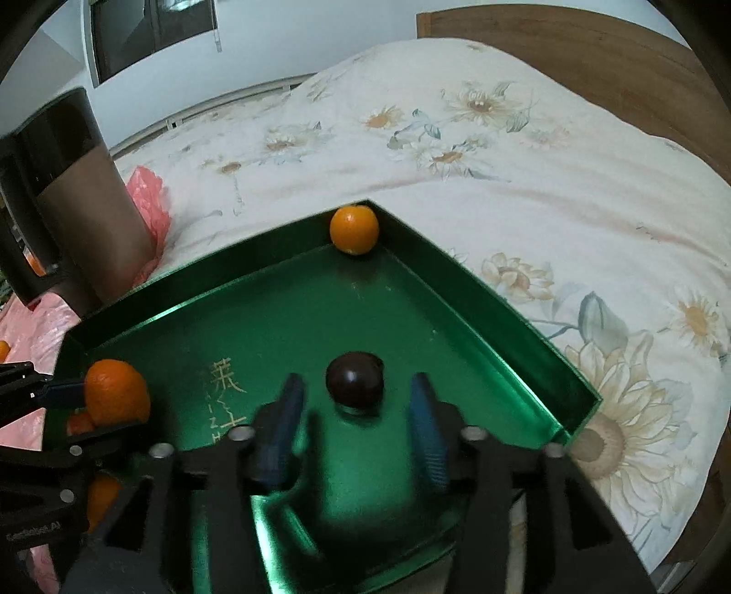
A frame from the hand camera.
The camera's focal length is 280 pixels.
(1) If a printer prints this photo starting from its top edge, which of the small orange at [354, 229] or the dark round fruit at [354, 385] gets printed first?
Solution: the small orange
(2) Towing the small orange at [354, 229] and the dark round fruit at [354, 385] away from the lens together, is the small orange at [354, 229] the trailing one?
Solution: no
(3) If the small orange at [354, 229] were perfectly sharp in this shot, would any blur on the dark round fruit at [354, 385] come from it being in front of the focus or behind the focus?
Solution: in front of the focus
